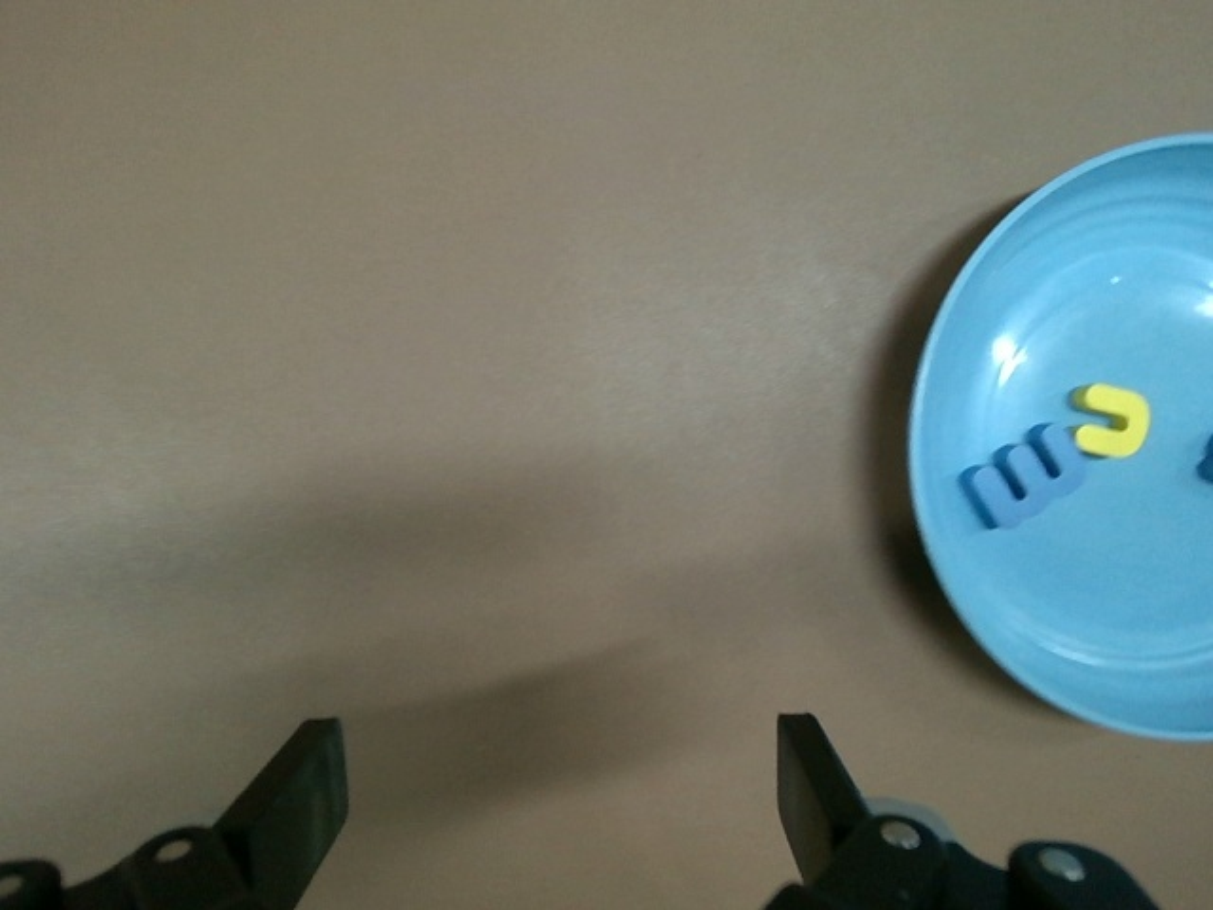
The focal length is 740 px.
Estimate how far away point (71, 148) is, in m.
0.24
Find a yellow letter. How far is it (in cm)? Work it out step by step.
Pixel: (1119, 418)
Opposite edges: (1110, 385), (1110, 457)
Apparent span = 457 - 385 = 72 px
Physical span: about 2.4 cm
Distance = focal length * physical span / apparent span = 740 * 2.4 / 72 = 24.7 cm
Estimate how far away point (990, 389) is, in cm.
24.8
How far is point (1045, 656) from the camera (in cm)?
24.6
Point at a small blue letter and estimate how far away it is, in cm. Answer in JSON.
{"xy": [1020, 482], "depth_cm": 24.6}
